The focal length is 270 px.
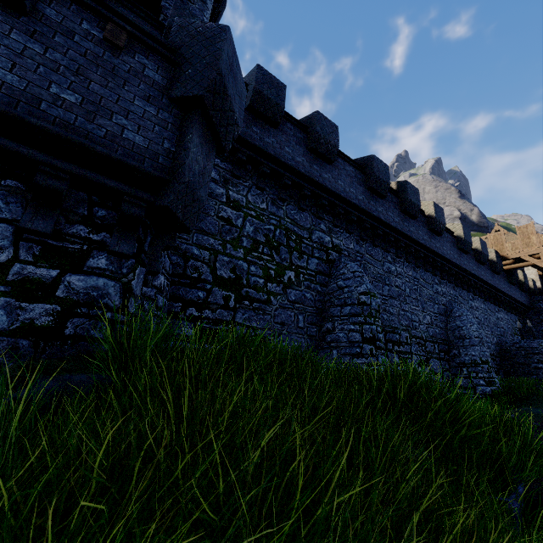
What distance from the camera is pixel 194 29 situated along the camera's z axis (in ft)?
17.1

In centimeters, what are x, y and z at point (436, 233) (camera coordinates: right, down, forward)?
(1027, -235, 1689)

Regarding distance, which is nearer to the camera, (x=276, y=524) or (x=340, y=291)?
(x=276, y=524)

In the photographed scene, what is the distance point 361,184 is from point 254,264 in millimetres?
7539

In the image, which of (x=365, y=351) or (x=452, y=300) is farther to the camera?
(x=452, y=300)

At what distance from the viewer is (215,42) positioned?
497 centimetres

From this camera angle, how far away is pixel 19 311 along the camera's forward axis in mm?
3354

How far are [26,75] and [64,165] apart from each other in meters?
1.23

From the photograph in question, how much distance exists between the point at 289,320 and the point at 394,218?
8.95 m

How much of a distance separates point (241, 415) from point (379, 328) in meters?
9.09

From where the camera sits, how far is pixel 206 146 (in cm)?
513

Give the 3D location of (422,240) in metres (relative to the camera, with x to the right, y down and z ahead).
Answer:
(8.71, -1.79, 15.70)

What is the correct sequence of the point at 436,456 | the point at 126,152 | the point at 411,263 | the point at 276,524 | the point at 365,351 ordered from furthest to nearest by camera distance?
the point at 411,263 > the point at 365,351 > the point at 126,152 > the point at 436,456 > the point at 276,524

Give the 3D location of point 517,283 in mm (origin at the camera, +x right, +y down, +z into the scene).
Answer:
(22066, 1105, 24391)

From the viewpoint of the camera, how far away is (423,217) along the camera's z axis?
54.2 ft

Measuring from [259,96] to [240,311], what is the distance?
756cm

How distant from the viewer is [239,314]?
8273 mm

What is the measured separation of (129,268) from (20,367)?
188 cm

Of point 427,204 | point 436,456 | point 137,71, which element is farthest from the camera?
point 427,204

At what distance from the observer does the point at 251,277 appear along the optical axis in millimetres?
8836

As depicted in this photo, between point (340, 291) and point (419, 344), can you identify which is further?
point (419, 344)

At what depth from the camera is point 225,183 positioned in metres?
9.05

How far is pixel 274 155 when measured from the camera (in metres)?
9.93
